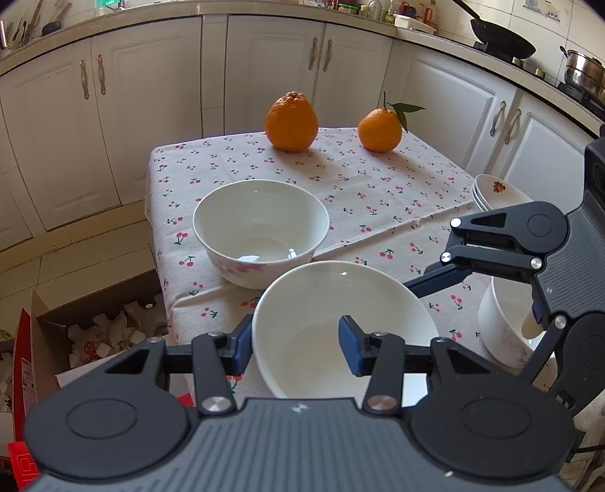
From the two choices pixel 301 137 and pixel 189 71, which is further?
pixel 189 71

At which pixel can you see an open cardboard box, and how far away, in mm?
[102, 333], 529 mm

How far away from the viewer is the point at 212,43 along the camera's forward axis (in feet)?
2.341

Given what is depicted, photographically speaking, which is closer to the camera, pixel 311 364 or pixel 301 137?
pixel 311 364

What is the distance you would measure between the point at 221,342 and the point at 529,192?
1057 millimetres

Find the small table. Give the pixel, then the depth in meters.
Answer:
(378, 189), 0.379 meters

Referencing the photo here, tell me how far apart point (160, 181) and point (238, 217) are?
15.8cm

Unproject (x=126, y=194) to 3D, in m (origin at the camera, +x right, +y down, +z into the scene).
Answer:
(-0.682, -0.237, 0.942)

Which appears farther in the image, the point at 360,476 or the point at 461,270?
the point at 461,270

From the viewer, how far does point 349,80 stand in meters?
1.059

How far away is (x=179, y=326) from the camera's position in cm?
20.2

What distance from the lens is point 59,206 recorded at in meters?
0.790

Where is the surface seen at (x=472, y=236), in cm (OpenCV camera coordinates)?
(11.7, -1.2, 16.5)

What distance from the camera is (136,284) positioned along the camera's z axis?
1.699ft

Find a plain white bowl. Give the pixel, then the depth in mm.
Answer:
[321, 295], 186 mm

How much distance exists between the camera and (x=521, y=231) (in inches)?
5.31

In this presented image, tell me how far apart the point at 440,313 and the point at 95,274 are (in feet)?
3.603

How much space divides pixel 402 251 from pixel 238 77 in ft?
2.977

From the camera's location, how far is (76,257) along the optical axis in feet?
2.922

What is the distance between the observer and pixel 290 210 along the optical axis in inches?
10.30
